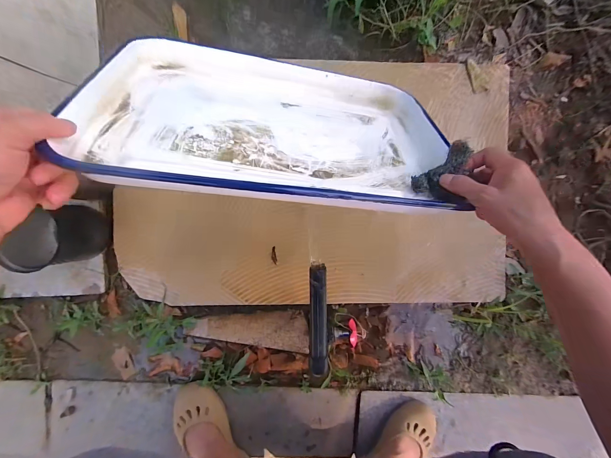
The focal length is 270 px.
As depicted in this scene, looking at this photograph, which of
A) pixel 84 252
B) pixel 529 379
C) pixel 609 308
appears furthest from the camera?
pixel 529 379

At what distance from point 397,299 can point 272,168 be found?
1.223 ft

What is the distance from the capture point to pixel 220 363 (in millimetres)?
534

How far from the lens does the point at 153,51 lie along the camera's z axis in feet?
1.298

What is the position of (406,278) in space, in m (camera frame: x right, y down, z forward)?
(0.201, 0.098, 0.528)

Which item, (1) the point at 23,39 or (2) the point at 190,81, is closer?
(2) the point at 190,81

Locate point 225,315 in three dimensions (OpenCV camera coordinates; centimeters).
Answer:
(-16.0, 17.2, 52.7)

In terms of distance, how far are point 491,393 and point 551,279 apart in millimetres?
475

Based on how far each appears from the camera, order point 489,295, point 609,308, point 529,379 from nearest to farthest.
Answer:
point 609,308 → point 489,295 → point 529,379

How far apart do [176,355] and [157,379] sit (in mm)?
58

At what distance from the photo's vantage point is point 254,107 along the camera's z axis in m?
0.393

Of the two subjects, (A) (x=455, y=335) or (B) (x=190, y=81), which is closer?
(B) (x=190, y=81)

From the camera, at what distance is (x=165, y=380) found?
1.723 feet

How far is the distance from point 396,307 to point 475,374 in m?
0.229

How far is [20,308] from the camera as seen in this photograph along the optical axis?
0.494 meters

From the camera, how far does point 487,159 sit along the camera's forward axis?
1.033 ft

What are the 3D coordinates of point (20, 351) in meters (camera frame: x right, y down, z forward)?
(-0.551, 0.237, 0.514)

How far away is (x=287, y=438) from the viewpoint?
550mm

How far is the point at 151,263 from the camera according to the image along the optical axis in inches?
21.42

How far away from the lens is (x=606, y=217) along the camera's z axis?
508 millimetres

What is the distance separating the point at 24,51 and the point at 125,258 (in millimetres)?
407

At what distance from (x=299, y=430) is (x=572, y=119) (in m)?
0.831

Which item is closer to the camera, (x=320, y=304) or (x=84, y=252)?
(x=320, y=304)
